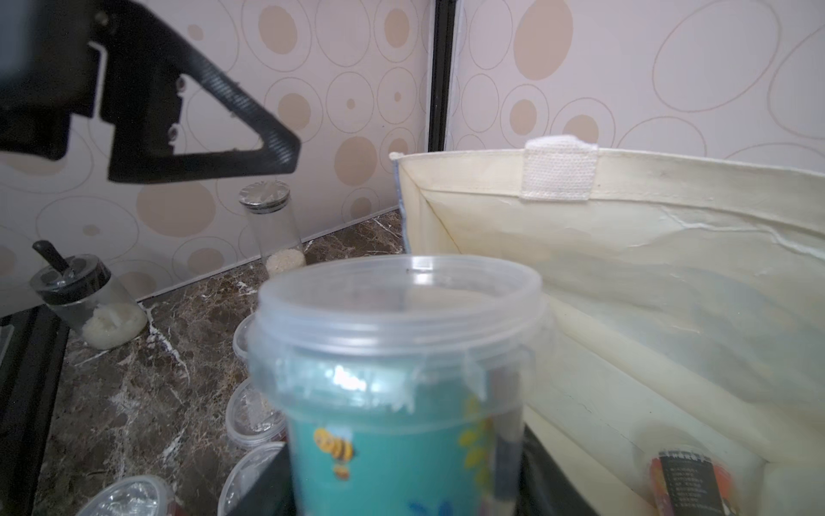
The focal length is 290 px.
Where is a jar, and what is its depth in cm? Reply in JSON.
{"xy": [264, 198], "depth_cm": 40.1}
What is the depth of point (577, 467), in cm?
30.1
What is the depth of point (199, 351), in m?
0.396
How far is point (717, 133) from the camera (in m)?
0.347
